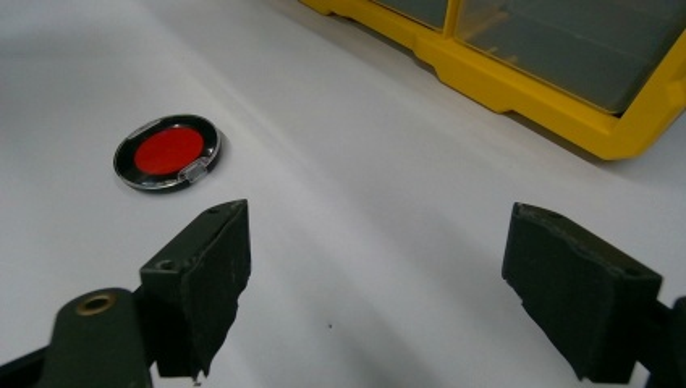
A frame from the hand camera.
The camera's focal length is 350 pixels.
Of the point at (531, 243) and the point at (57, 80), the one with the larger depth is the point at (57, 80).
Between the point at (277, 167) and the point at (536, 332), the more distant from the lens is the point at (277, 167).
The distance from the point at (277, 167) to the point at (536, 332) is 6.1 in.
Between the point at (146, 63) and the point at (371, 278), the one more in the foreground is the point at (371, 278).
